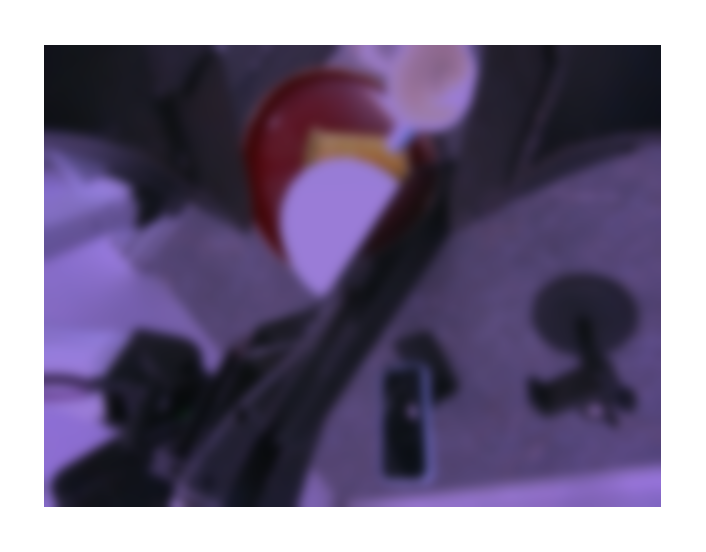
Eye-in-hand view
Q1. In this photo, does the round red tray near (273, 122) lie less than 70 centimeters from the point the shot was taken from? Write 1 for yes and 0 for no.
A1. 1

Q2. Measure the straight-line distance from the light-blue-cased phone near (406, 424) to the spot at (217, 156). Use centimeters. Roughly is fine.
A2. About 47 centimeters.

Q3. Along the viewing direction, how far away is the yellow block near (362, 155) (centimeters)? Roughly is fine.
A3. 47 centimeters from the camera.

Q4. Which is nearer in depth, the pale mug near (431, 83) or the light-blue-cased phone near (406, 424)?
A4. The pale mug is the nearer one.

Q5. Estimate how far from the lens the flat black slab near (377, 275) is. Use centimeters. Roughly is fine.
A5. It's roughly 17 centimeters from the lens.

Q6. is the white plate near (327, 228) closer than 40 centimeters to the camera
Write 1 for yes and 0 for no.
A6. 0

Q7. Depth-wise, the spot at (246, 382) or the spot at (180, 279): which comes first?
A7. The spot at (246, 382), by the look of it.

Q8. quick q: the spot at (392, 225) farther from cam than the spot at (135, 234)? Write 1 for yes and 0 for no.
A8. 0

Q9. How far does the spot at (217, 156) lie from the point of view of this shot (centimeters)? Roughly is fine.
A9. Estimated at 11 centimeters.

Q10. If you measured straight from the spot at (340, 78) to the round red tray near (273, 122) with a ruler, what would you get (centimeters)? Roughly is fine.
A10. Somewhere around 12 centimeters.

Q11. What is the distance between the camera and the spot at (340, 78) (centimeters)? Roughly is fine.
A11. About 46 centimeters.

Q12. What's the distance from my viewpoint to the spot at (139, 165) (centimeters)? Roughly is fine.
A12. About 8 centimeters.

